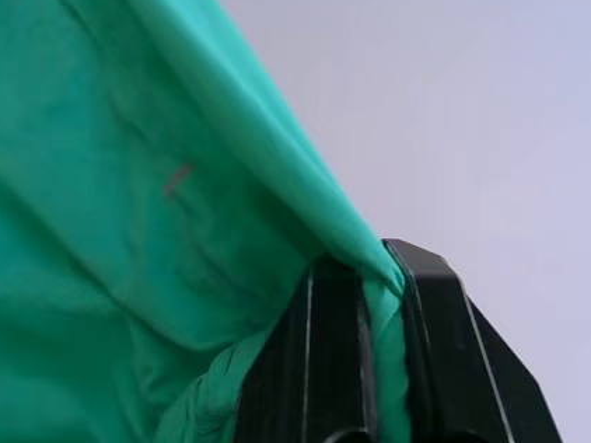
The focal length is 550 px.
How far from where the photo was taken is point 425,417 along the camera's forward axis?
0.06m

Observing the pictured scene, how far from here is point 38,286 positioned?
4.34 inches

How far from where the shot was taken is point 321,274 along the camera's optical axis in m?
0.07

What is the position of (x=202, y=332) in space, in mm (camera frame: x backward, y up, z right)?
(-107, -22, -18)

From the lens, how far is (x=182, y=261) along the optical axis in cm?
10.7

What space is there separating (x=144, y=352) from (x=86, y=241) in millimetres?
24

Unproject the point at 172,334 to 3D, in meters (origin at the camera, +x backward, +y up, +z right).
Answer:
(-0.108, -0.022, -0.024)

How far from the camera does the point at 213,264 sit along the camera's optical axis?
0.343 ft

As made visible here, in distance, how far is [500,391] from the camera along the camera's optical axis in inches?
2.42

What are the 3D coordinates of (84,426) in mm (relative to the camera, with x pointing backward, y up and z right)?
(-117, -43, -45)

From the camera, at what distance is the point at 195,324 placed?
0.353ft

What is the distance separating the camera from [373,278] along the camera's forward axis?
0.246 ft

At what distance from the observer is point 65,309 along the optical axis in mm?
108
